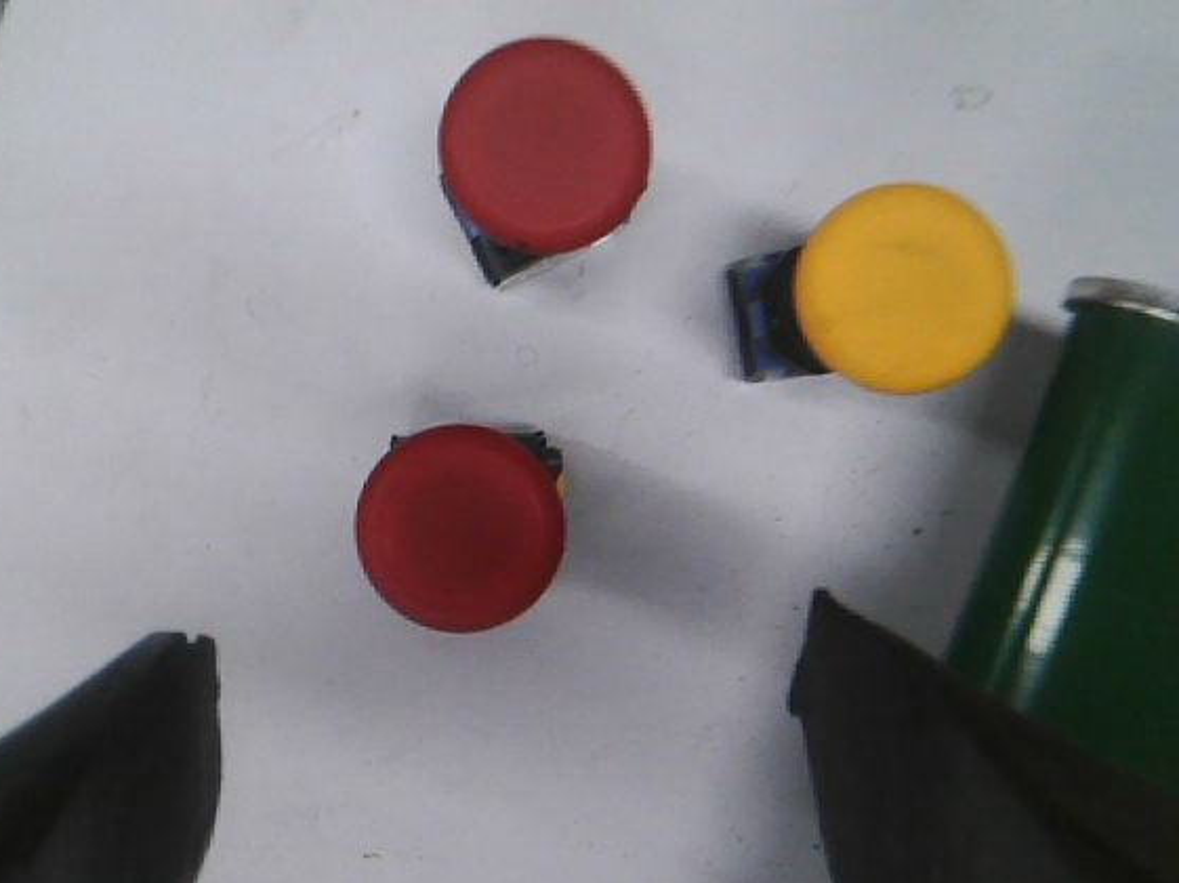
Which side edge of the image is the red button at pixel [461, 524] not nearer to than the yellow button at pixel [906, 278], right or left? right
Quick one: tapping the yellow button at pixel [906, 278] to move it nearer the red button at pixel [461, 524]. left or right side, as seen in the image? right
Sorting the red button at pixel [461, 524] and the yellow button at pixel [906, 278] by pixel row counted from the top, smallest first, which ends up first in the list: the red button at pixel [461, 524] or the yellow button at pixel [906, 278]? the yellow button
